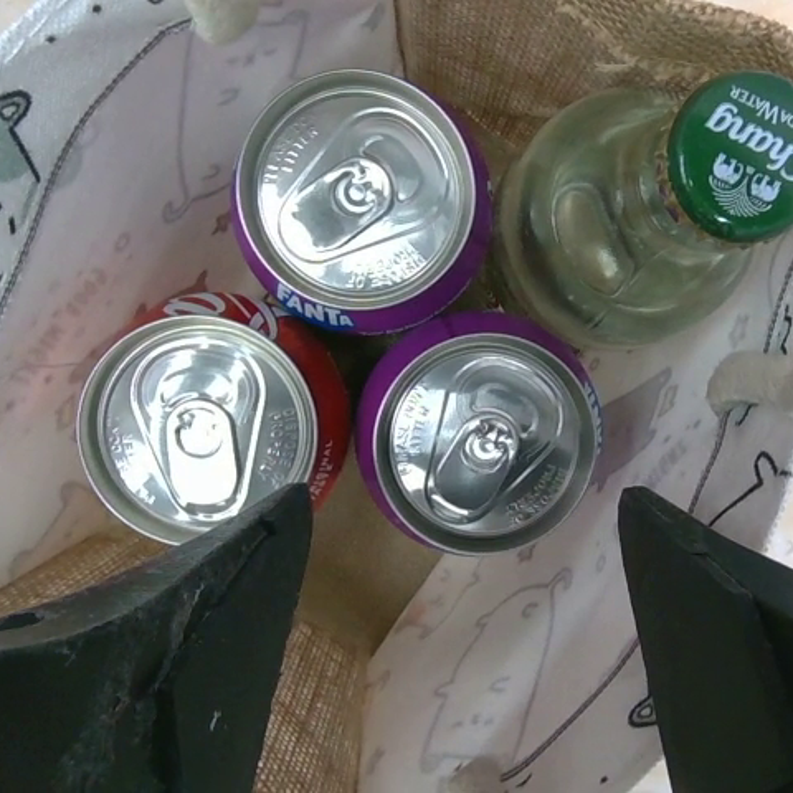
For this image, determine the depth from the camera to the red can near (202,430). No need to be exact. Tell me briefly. The red can near (202,430) sits about 6 inches away.
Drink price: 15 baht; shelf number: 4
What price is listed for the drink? 15 baht
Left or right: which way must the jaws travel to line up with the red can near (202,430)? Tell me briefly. The red can near (202,430)? left.
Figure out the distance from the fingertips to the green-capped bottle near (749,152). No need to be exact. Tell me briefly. Distance is 4 inches.
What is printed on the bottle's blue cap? The bottle's cap is green, not blue, and it has the word Chang on it.
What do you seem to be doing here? I seem to be reaching into a fabric container to pick up a drink.
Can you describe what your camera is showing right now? Two purple cans, a red can and a clear glass bottle with a green cap stand in a fabric-lined bag or basket, with two dark gripper fingers reaching in from the bottom.
